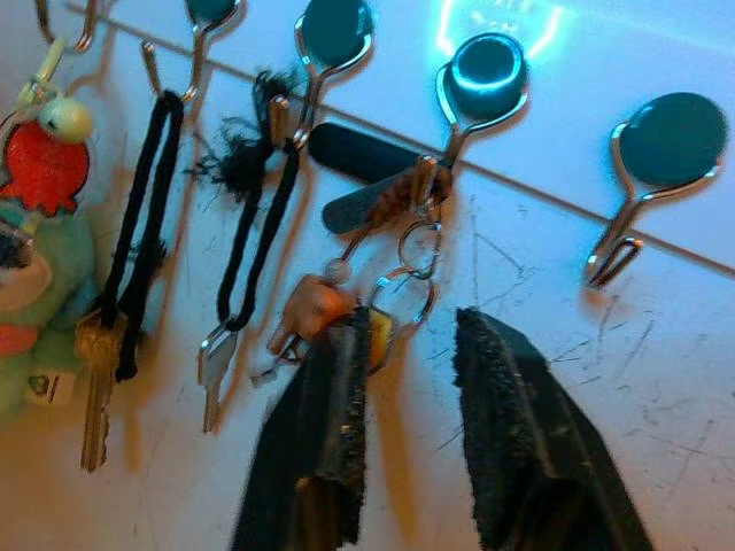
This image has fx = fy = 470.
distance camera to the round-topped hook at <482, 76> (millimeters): 107
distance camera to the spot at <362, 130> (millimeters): 121
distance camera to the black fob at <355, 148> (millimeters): 120
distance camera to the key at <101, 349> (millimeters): 150
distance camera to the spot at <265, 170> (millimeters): 131
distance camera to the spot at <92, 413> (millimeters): 150
